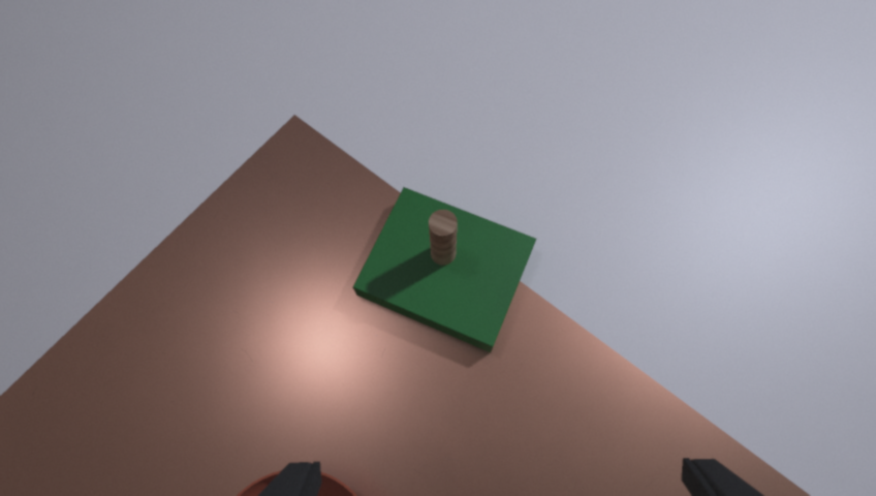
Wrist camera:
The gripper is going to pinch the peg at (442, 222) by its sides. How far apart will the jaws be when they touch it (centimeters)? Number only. 1.6
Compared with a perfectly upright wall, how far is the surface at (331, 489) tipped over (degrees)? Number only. 34
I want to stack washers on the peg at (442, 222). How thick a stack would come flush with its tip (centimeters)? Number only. 4.9
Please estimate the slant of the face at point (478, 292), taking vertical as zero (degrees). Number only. 90
